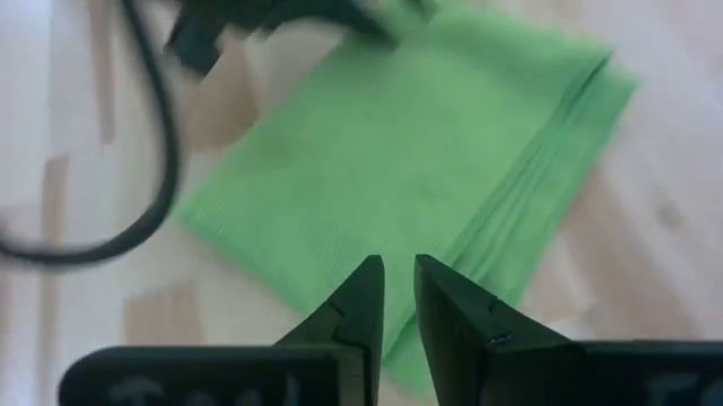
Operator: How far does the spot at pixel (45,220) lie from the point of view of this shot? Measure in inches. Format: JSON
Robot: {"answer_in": 8.1}
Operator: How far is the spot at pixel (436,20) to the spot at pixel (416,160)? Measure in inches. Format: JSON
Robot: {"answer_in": 4.0}
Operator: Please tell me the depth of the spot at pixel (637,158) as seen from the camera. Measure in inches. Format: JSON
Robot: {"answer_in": 7.7}
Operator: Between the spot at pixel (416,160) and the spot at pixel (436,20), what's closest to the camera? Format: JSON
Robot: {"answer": "spot at pixel (416,160)"}
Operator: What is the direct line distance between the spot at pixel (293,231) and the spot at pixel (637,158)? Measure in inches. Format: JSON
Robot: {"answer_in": 7.3}
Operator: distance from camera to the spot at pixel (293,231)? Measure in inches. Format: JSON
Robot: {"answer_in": 7.2}
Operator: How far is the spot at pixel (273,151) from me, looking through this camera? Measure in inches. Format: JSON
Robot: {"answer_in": 7.9}
